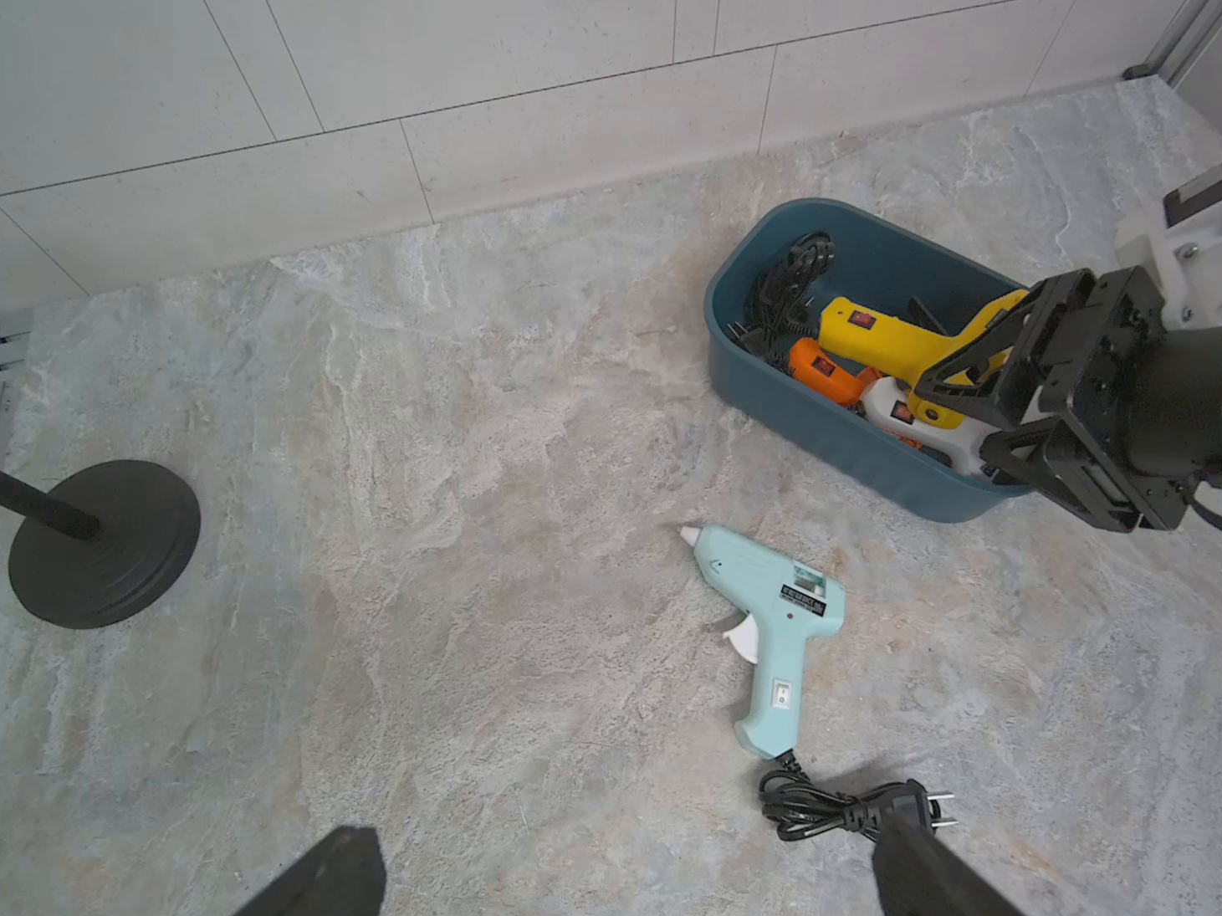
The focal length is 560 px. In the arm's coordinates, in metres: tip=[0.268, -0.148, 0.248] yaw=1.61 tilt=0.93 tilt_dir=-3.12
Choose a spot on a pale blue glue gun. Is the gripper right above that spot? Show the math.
Pale blue glue gun: at (777, 609)
Spot straight below the gripper: (626, 831)
Offset right in the picture ≈ 0.089 m
Offset up in the picture ≈ 0.110 m
Picture right, in the arm's axes = (cos(yaw), sin(yaw)) = (cos(1.61), sin(1.61)) = (-0.039, 0.999)
Picture up, in the arm's axes = (-sin(yaw), cos(yaw)) = (-0.999, -0.039)
Move = offset right × picture right + offset up × picture up = 0.089 × (-0.039, 0.999) + 0.110 × (-0.999, -0.039) = (-0.113, 0.085) m
Goal = tip + move = (0.268, -0.148) + (-0.113, 0.085) = (0.155, -0.063) m
Length of the move = √((-0.113)² + 0.085²) = 0.141 m
Lined up (within 0.02 m)? 0.141 ≥ 0.02, so no
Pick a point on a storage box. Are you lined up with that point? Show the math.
Storage box: at (825, 452)
Spot straight below the gripper: (626, 831)
Offset right in the picture ≈ 0.137 m
Offset up in the picture ≈ 0.216 m
Picture right, in the arm's axes = (cos(yaw), sin(yaw)) = (cos(1.61), sin(1.61)) = (-0.039, 0.999)
Picture up, in the arm's axes = (-sin(yaw), cos(yaw)) = (-0.999, -0.039)
Move = offset right × picture right + offset up × picture up = 0.137 × (-0.039, 0.999) + 0.216 × (-0.999, -0.039) = (-0.221, 0.128) m
Goal = tip + move = (0.268, -0.148) + (-0.221, 0.128) = (0.047, -0.020) m
Length of the move = √((-0.221)² + 0.128²) = 0.255 m
Lined up (within 0.02 m)? 0.255 ≥ 0.02, so no
